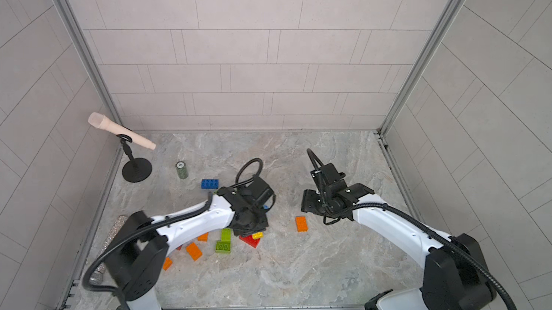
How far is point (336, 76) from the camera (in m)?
1.044
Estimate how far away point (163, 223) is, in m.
0.479
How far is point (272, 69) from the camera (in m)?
1.021
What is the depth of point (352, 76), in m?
1.041
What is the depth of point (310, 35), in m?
0.924
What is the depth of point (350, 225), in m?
0.932
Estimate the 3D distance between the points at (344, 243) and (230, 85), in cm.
69.9
